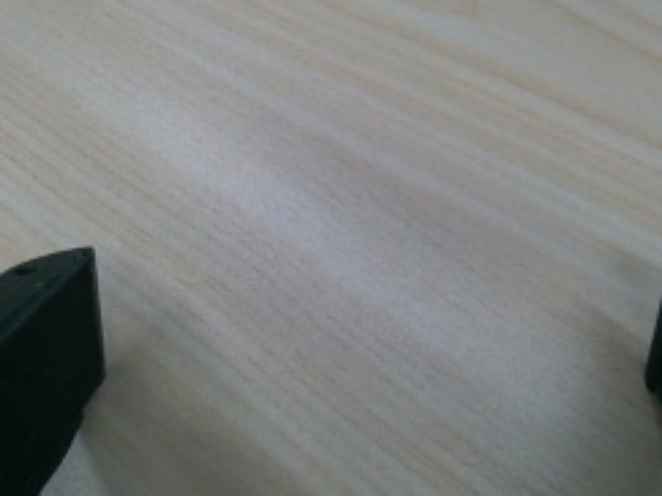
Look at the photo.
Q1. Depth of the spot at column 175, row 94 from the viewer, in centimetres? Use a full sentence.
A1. The distance from the camera to the spot at column 175, row 94 is 12.4 cm.

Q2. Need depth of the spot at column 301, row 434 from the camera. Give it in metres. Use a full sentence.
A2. The distance between the lens and the spot at column 301, row 434 is 0.096 m.

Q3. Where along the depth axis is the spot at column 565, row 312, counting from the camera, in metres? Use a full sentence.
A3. The estimated depth of the spot at column 565, row 312 from the camera is 0.106 m.

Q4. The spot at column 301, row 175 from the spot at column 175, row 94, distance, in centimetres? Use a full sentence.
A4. The distance from the spot at column 301, row 175 to the spot at column 175, row 94 is 3.4 cm.

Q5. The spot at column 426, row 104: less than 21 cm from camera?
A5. Yes.

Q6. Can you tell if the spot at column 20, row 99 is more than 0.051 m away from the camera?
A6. Yes.

